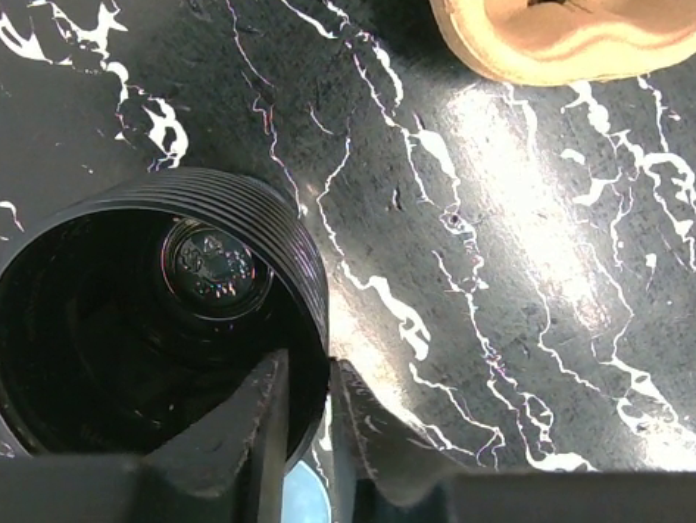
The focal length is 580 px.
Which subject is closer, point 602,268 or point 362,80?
point 362,80

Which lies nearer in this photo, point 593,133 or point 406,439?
point 406,439

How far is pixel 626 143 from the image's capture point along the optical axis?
0.910 ft

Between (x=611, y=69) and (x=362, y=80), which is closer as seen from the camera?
(x=611, y=69)

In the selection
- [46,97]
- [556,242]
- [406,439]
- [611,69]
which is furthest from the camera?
[556,242]

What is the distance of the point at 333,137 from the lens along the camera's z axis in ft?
0.89

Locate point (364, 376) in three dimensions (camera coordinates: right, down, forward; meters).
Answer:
(0.008, 0.061, 0.304)

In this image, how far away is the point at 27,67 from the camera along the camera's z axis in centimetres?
25.6

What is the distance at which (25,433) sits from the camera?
0.15m

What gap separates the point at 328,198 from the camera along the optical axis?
278 mm

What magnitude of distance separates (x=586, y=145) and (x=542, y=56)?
90 millimetres

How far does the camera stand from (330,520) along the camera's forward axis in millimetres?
320

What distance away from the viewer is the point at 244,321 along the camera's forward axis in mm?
247

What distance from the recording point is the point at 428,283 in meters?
0.29

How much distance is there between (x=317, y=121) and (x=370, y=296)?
89 mm

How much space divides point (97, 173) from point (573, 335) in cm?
25.2

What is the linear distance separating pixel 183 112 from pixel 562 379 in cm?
23.6

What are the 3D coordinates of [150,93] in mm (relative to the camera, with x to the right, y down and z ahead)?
(-90, -76, 262)

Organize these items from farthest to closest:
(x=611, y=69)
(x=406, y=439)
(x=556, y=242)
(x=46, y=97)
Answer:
(x=556, y=242) → (x=46, y=97) → (x=611, y=69) → (x=406, y=439)

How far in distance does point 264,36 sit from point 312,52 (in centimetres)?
2.3

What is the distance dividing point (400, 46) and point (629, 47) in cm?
9.6

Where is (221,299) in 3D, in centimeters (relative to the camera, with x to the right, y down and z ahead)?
(-5.6, 1.7, 25.0)

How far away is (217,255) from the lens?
0.24 metres
